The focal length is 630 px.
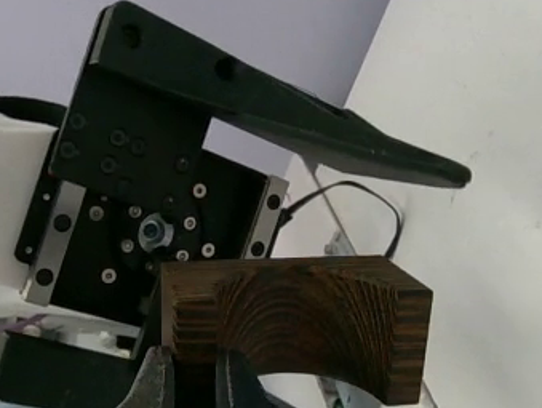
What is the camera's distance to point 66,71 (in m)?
0.688

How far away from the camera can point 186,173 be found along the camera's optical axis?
0.734 feet

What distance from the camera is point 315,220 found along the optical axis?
0.700 metres

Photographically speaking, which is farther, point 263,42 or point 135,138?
point 263,42

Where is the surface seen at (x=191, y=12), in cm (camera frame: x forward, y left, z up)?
(68.0, 8.6, 20.1)

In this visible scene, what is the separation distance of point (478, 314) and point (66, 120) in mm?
312

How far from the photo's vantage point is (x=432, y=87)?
1.781ft

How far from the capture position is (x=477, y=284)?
0.428 metres

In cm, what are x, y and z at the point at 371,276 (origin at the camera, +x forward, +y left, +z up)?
(15.2, -2.4, -1.7)

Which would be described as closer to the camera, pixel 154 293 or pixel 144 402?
pixel 144 402

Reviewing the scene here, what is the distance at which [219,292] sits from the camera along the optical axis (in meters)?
0.139

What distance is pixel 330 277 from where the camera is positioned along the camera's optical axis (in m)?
0.151

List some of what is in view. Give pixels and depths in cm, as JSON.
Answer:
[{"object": "dark brown arch block", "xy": [299, 325], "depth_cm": 14.9}]

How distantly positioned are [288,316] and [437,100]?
420 millimetres

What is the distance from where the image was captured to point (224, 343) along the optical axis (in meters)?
0.140

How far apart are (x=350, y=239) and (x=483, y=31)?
0.709ft

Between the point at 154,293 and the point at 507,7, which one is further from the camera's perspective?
the point at 507,7

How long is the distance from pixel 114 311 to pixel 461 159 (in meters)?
0.330
